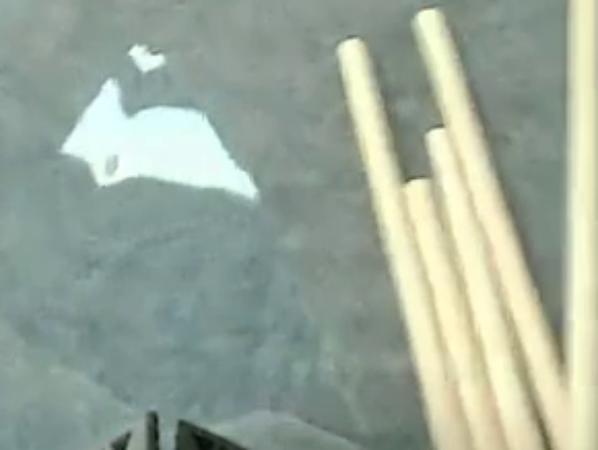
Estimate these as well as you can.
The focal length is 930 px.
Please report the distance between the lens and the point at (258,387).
Approx. 17.4 cm.
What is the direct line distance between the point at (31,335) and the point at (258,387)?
Approx. 5.0 cm.
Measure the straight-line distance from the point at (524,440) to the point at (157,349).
Approx. 7.1 cm.
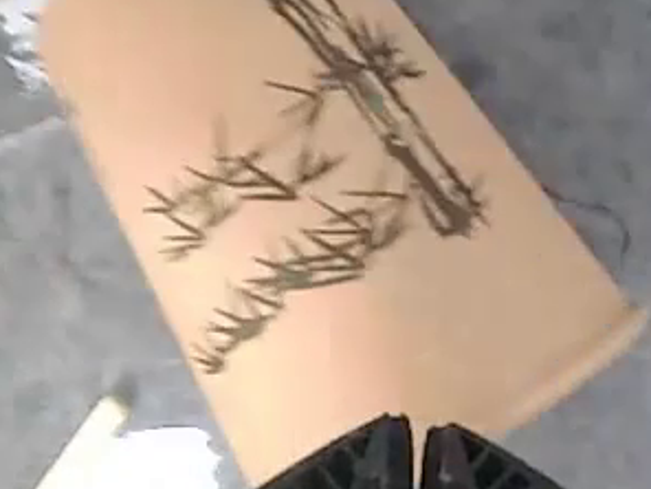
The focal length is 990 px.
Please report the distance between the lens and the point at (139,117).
Approx. 15.3 cm.
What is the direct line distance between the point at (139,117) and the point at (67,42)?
Approx. 1.7 cm.
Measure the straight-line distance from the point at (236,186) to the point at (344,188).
Approx. 1.6 cm.
